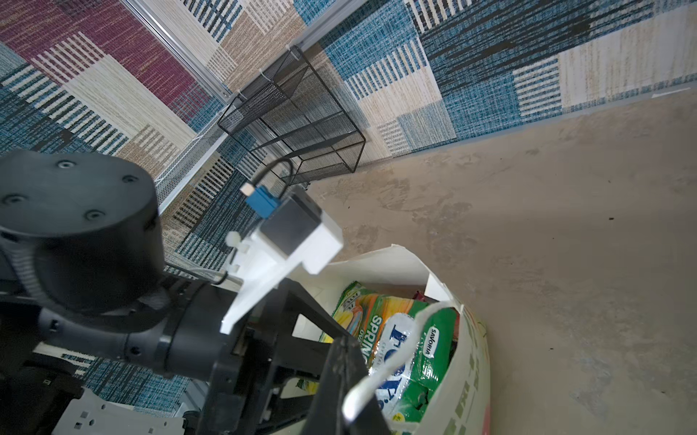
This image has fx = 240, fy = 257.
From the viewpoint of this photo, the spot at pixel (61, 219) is 10.4 cm away.
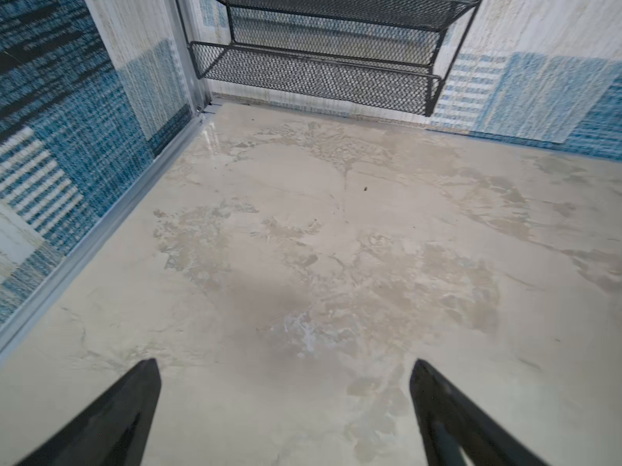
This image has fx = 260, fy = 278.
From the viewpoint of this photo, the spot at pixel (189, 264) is 27.9 cm away.
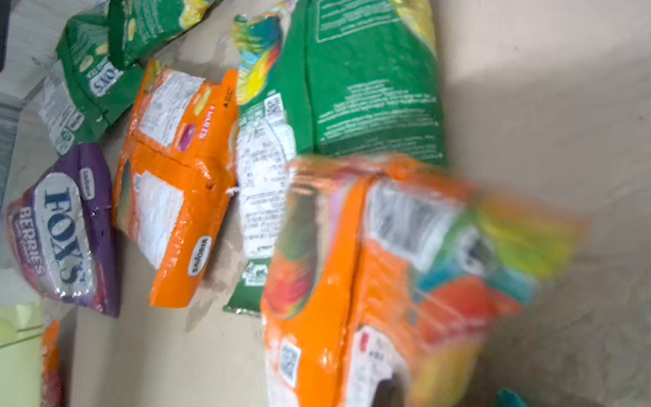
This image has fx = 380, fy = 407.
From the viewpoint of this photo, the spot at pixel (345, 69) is 16.7 cm away.
